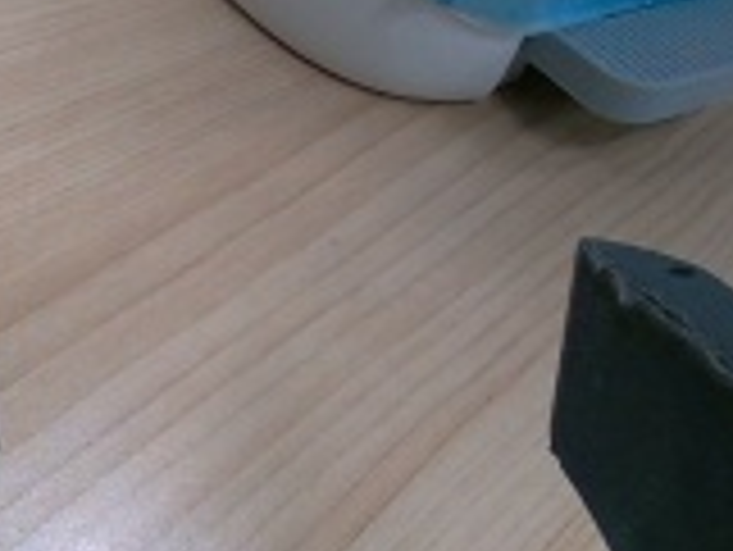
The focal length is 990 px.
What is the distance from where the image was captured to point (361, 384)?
199mm

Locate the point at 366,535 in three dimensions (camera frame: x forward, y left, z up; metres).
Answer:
(0.178, 0.000, -0.047)

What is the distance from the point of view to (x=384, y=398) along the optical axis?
7.81 inches

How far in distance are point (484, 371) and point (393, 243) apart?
37 millimetres

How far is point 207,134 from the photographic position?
236mm

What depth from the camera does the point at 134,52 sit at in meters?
0.250

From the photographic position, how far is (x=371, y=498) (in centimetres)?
18.3

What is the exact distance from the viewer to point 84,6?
257 mm

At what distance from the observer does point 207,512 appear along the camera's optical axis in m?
0.172

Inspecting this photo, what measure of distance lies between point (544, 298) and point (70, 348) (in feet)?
0.345

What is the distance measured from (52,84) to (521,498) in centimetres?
14.5

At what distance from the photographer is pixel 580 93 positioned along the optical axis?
0.245 metres

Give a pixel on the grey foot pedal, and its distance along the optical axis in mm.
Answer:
(666,47), 249 mm

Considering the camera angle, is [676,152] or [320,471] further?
[676,152]

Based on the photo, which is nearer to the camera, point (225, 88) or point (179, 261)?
point (179, 261)

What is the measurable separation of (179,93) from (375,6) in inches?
2.02

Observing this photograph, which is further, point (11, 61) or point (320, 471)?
point (11, 61)

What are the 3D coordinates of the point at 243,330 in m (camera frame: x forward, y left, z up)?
(0.201, 0.025, -0.011)
